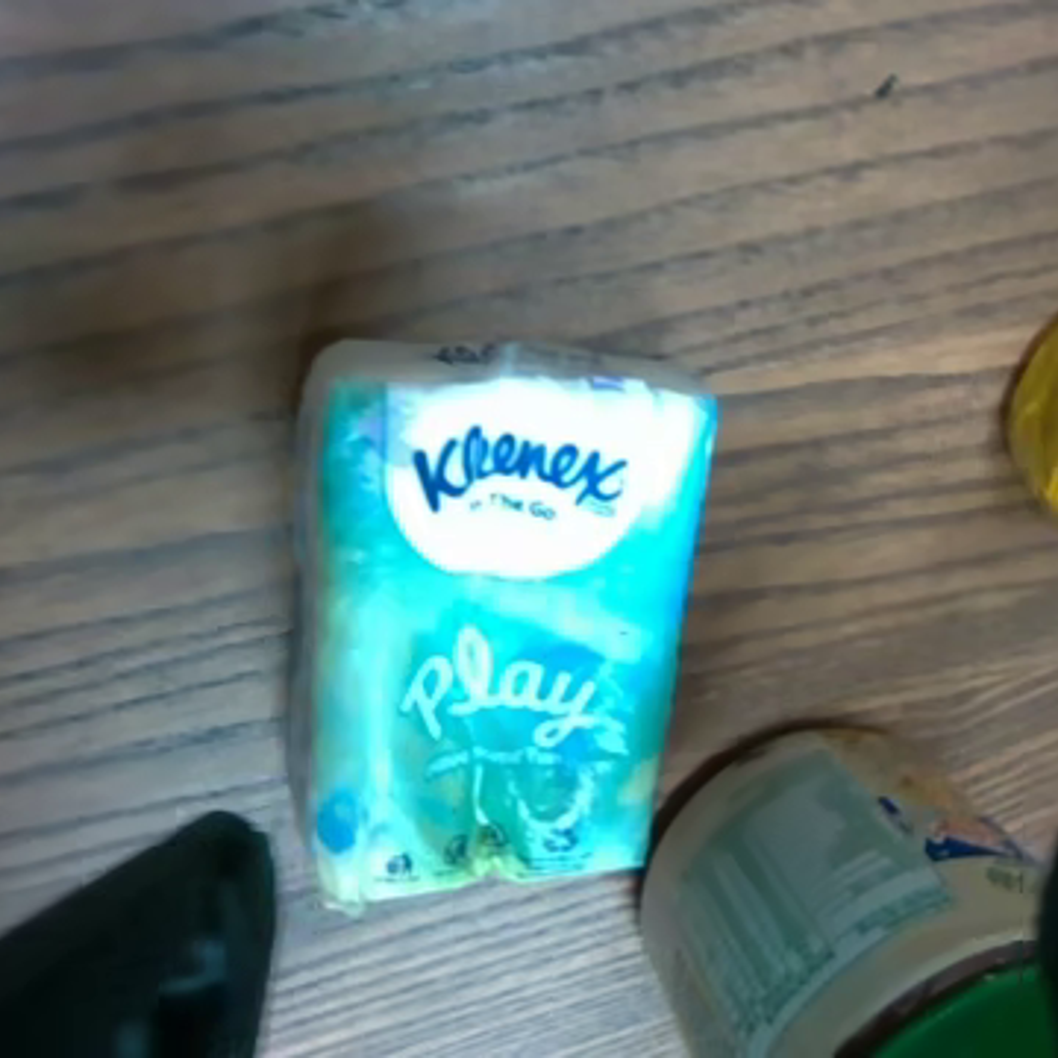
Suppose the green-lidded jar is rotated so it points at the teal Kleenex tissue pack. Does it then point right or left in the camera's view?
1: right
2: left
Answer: 2
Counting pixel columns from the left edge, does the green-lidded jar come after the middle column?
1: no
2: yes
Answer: 2
